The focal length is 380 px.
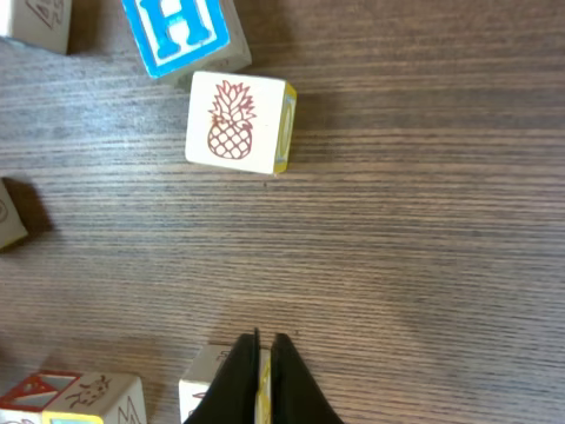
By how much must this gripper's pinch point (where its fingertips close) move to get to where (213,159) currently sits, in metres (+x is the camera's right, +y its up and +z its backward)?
(-0.018, 0.052, -0.030)

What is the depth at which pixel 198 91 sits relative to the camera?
0.397 ft

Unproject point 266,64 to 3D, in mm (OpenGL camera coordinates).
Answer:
(-6, 57, -146)

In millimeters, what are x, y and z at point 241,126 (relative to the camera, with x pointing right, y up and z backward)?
(-13, 27, -121)

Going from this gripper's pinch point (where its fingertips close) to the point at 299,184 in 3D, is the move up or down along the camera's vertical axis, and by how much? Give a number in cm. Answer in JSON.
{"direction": "up", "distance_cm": 4.6}

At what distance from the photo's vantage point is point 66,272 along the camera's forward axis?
17.6 cm

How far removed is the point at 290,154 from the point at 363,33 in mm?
51

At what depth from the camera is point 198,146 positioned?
12.5 centimetres

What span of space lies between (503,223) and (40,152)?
19.5cm

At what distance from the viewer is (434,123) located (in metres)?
0.140

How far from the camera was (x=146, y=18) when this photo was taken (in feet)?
0.389

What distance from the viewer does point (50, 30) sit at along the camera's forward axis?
14.7cm

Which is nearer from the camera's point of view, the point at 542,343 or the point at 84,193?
the point at 542,343

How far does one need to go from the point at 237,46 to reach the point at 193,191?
0.061 m

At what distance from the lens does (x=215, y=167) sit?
0.513 ft

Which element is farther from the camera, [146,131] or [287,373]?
[146,131]

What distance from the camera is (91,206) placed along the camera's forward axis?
6.62 inches

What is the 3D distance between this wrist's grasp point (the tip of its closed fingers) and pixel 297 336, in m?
0.071

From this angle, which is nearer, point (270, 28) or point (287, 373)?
point (287, 373)

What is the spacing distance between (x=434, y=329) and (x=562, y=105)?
92mm

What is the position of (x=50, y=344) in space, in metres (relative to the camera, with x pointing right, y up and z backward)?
(-0.116, -0.066, -0.184)

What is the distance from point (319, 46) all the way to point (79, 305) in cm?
15.8

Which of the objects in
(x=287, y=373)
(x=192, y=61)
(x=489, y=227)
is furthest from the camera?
(x=489, y=227)

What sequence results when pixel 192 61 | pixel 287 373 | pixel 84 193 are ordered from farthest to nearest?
pixel 84 193 > pixel 192 61 > pixel 287 373

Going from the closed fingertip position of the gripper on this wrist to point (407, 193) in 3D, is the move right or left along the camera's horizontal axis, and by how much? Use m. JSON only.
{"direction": "right", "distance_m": 0.052}

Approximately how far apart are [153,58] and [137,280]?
0.098 meters

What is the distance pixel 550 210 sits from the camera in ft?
0.456
